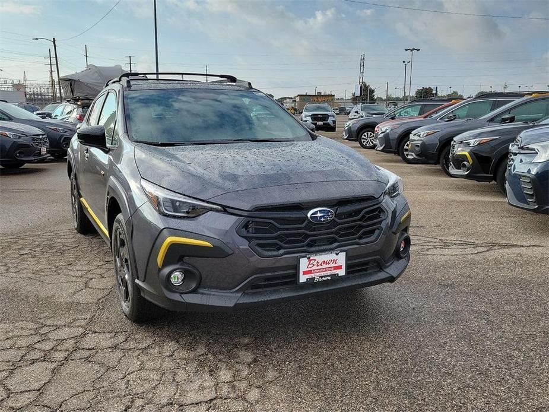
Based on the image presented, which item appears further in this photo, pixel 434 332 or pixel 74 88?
pixel 74 88

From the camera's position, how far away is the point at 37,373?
2.64 metres

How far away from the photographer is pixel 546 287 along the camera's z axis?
3832mm

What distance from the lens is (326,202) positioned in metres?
2.74

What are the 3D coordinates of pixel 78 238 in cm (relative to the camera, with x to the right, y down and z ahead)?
(-216, 36, 531)

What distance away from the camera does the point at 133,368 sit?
269 cm

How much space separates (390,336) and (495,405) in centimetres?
81

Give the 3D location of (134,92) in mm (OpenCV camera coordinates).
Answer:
(-1179, -952, 4066)

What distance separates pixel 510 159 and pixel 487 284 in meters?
2.39

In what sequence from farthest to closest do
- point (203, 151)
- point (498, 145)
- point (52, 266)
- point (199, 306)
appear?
point (498, 145) → point (52, 266) → point (203, 151) → point (199, 306)

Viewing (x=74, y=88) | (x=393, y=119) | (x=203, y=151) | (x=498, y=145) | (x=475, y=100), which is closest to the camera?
(x=203, y=151)

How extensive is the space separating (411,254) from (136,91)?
9.60ft

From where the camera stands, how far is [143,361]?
277cm

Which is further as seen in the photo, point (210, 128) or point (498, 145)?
point (498, 145)

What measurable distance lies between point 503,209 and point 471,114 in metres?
5.18

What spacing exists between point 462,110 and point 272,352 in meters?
10.1

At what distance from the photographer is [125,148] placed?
340cm

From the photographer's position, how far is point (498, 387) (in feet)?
8.16

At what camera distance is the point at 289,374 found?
8.61ft

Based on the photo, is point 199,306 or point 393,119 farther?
point 393,119

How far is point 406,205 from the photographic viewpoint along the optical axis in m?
3.27

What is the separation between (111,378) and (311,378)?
1.08 m

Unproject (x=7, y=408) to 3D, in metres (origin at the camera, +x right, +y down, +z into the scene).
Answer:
(-1.29, 0.98, 2.34)
